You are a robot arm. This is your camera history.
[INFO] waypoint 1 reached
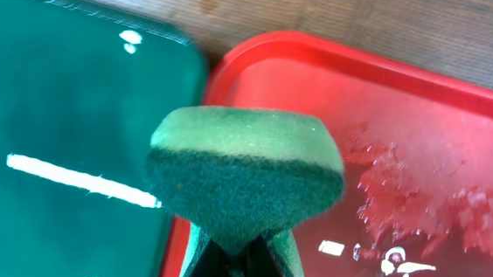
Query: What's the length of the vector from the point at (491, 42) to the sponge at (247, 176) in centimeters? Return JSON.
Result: {"result_cm": 19.7}
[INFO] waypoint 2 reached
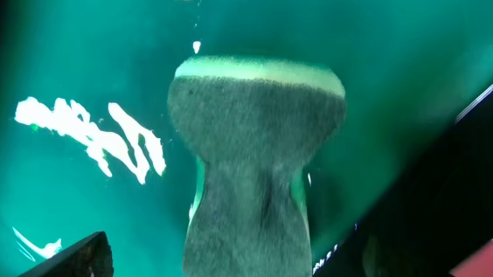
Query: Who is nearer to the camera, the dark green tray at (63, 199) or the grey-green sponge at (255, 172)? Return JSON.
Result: {"result": "grey-green sponge"}
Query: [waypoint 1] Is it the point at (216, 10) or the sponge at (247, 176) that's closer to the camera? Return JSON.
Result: {"result": "sponge at (247, 176)"}
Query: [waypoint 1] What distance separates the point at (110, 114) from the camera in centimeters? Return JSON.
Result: {"result_cm": 18.4}
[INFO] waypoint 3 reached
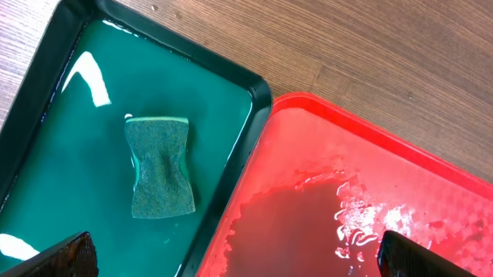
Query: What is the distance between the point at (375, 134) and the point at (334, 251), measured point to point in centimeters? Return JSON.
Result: {"result_cm": 13.7}
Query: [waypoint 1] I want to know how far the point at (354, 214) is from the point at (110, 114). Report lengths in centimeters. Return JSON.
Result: {"result_cm": 18.8}
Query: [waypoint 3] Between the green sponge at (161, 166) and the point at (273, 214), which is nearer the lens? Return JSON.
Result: {"result": "green sponge at (161, 166)"}
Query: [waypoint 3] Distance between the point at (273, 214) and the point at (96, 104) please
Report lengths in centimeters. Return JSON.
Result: {"result_cm": 20.5}
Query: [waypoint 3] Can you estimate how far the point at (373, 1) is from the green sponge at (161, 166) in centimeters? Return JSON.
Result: {"result_cm": 28.1}
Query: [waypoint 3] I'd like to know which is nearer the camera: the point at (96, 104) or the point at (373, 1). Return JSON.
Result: {"result": "point at (96, 104)"}
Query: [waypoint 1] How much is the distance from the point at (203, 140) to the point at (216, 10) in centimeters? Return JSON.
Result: {"result_cm": 12.3}
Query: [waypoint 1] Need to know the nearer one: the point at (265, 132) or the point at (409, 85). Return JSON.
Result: {"result": "point at (265, 132)"}
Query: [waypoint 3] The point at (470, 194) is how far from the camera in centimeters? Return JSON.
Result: {"result_cm": 35.0}
